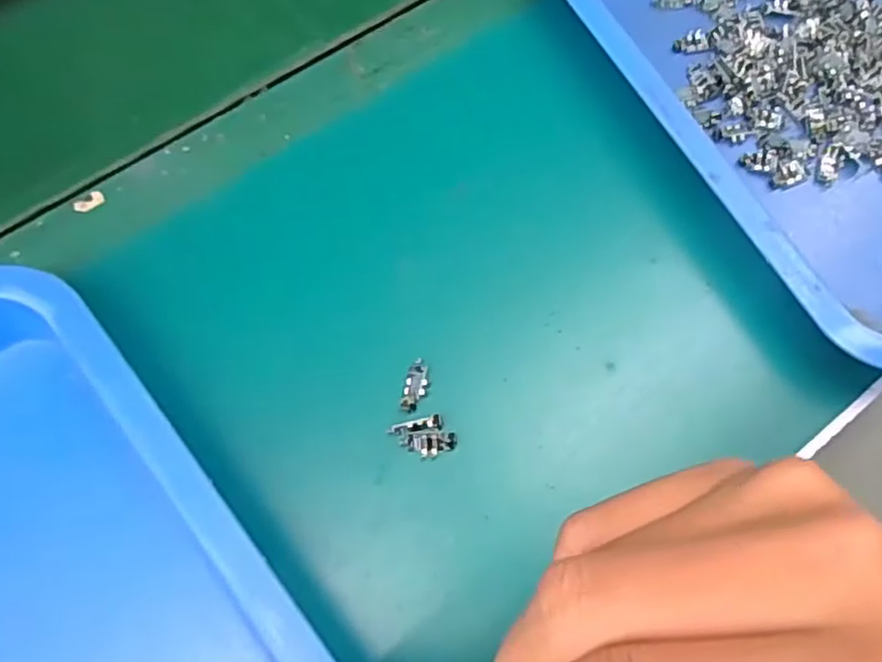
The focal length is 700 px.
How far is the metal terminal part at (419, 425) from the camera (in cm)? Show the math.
Edges: (389, 428), (443, 422)
Actual size ≈ 2.7 cm
Size in the image = √((443 - 389)² + (428 - 422)²) = 54 px
Depth = focal length × actual size / size in the image = 700 × 2.7 / 54 = 35.0 cm
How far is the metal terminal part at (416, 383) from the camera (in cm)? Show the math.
Edges: (421, 359), (406, 412)
Actual size ≈ 2.8 cm
Size in the image = √((421 - 406)² + (412 - 359)²) = 55 px
Depth = focal length × actual size / size in the image = 700 × 2.8 / 55 = 35.6 cm
